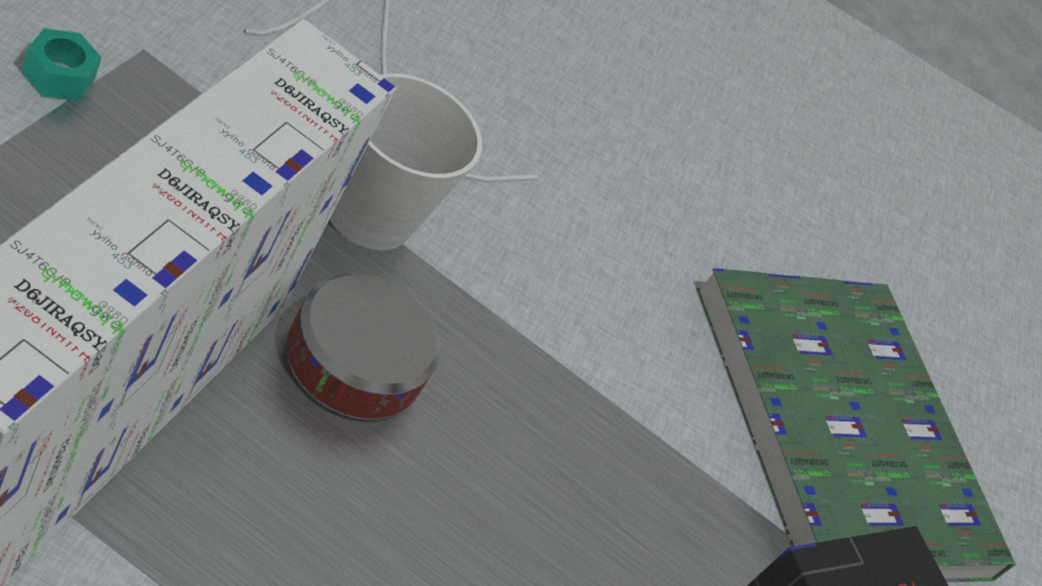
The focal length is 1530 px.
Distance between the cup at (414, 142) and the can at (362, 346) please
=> Roughly 169 mm.
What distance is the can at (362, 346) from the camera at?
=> Looks like 869 mm.
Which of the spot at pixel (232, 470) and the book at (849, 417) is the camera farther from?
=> The book at (849, 417) is deeper.
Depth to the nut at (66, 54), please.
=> Close to 948 mm.
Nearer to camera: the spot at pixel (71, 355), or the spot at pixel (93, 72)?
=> That would be the spot at pixel (71, 355).
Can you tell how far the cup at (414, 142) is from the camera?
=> It's 980 mm away.
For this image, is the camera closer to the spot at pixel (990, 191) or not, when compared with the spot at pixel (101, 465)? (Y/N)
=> N
